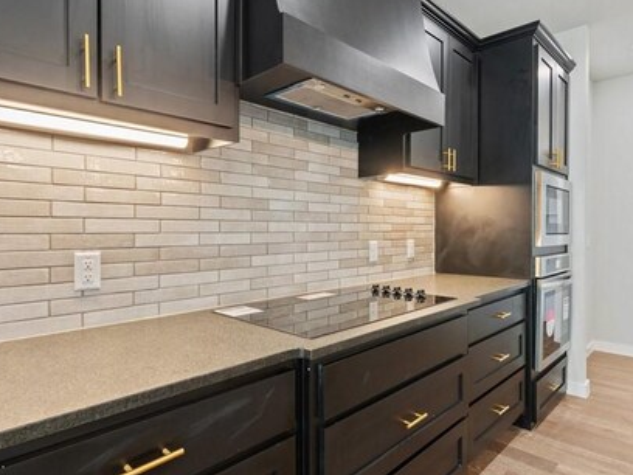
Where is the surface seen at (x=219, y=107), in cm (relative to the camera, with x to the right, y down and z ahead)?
(-31, -41, 129)

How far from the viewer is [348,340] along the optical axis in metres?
1.24

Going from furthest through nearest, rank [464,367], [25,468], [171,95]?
[464,367], [171,95], [25,468]

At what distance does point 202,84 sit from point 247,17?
29 centimetres

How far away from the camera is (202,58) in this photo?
4.09 ft

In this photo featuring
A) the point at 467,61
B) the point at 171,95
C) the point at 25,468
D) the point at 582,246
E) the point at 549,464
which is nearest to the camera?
the point at 25,468

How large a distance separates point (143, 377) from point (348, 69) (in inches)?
45.3

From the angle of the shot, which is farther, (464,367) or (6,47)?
(464,367)

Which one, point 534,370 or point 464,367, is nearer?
point 464,367

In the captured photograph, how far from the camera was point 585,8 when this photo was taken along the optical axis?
2938mm

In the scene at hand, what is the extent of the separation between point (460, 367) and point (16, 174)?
5.82 feet

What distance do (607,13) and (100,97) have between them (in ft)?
11.5

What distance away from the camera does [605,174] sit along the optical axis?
4.31 metres

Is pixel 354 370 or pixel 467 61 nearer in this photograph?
pixel 354 370

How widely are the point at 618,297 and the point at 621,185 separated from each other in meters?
1.13

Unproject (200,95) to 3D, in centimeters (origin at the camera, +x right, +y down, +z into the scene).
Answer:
(-35, -43, 124)

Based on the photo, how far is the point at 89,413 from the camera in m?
0.75

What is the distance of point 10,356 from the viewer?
103 cm

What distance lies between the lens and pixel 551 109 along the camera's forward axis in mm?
2845

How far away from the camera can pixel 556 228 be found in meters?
2.87

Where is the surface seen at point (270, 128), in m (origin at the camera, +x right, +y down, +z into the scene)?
(-0.21, -0.49, 1.86)

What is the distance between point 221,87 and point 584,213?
3.05 m

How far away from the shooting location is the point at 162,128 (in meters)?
1.18
